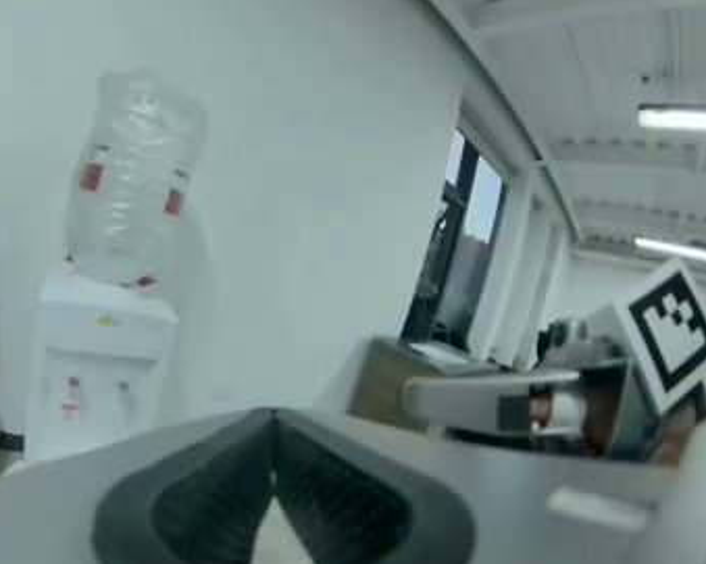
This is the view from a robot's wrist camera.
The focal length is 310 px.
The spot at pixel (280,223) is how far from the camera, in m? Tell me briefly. Around 1.21 metres.
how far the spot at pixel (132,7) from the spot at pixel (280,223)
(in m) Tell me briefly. I get 0.96 metres.
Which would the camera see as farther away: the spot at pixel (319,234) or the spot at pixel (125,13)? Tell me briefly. The spot at pixel (319,234) is deeper.
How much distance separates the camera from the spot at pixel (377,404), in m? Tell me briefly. About 1.64 metres.
